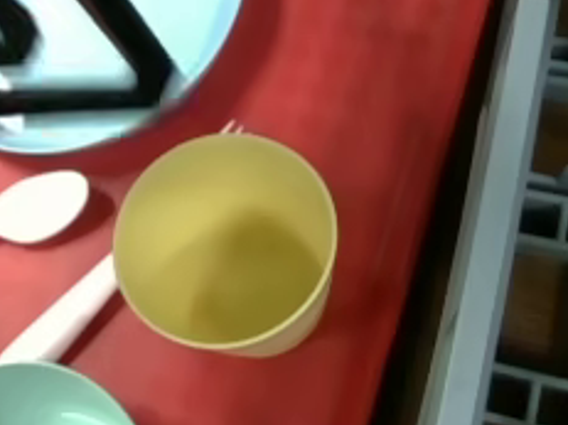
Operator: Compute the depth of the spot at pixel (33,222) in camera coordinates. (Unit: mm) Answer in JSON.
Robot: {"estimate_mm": 363}
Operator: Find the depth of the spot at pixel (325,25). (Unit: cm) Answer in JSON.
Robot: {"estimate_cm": 38.5}
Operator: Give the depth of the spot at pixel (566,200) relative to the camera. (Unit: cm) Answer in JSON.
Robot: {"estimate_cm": 32.9}
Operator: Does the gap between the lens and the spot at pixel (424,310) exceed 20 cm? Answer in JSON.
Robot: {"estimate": true}
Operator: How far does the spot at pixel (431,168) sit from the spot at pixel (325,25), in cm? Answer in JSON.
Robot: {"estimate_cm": 9.2}
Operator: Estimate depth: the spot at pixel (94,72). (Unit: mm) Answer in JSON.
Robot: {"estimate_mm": 395}
